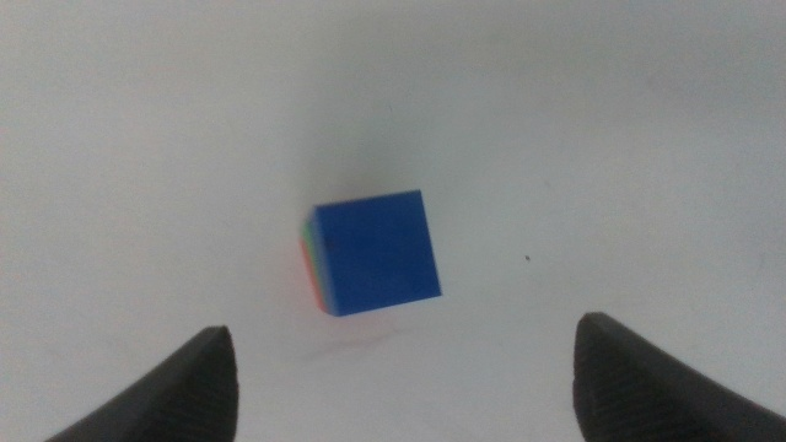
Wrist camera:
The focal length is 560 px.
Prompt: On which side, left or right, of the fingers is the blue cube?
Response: Left.

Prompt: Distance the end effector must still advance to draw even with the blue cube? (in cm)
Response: Around 13.7 cm.

